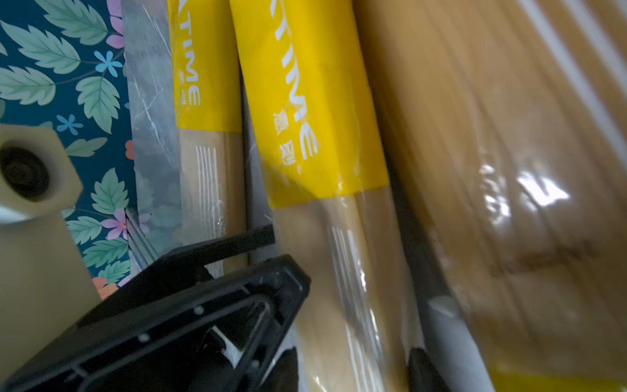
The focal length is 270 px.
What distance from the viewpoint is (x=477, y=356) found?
0.10m

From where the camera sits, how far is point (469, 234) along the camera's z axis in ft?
0.25

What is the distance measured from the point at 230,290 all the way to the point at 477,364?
98 mm

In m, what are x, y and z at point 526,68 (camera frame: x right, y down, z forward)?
(0.049, -0.027, 0.058)

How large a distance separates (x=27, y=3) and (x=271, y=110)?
1.589ft

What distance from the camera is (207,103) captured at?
197 mm

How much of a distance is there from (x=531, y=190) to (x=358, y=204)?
0.153ft

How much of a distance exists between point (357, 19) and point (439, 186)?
6.4 cm

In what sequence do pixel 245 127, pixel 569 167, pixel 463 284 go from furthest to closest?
pixel 245 127
pixel 463 284
pixel 569 167

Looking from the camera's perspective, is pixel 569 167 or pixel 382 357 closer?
pixel 569 167

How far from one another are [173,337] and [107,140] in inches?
20.38

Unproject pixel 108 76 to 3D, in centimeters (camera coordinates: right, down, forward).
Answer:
(-31.0, -17.0, 47.3)

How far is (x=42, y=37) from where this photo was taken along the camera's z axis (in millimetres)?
422

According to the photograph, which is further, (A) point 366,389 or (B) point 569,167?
(A) point 366,389

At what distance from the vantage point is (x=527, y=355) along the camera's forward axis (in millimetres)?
68

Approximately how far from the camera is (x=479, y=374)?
0.10 metres

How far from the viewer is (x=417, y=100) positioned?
83 mm

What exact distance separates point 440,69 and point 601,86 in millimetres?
37

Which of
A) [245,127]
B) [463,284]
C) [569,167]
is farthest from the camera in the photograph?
[245,127]

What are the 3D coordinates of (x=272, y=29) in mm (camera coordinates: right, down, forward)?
(-14, -58, 107)

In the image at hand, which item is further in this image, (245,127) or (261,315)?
(245,127)

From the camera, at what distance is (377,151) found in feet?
0.30

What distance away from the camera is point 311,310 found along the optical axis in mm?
110
